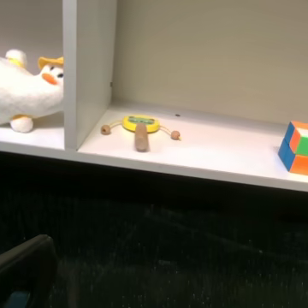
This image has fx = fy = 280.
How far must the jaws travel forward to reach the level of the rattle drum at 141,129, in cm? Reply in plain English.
Looking down the gripper's axis, the fingertips are behind the rattle drum at 141,129 by 26.0 cm.
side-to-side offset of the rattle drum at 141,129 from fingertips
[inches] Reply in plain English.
The left/right gap between the gripper fingers and the rattle drum at 141,129 measures 2.6 in left.
